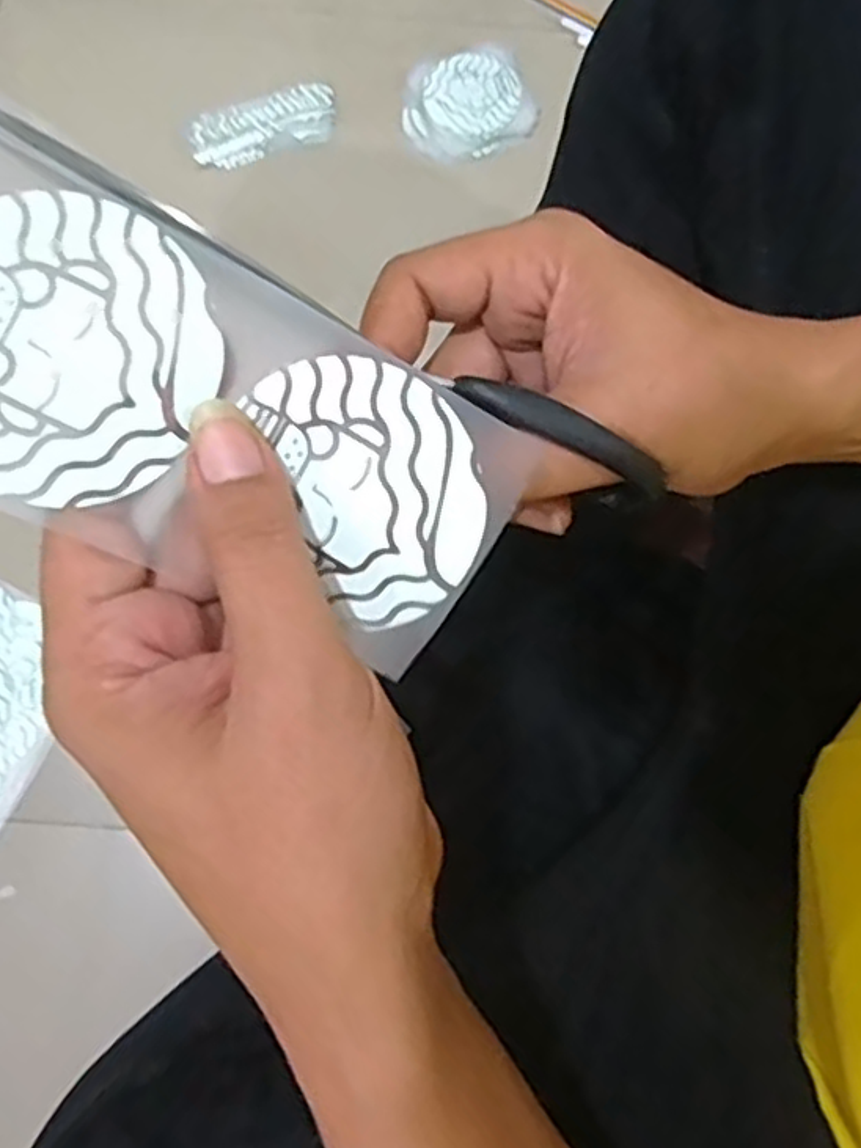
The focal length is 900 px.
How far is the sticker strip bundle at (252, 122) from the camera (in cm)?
66.7
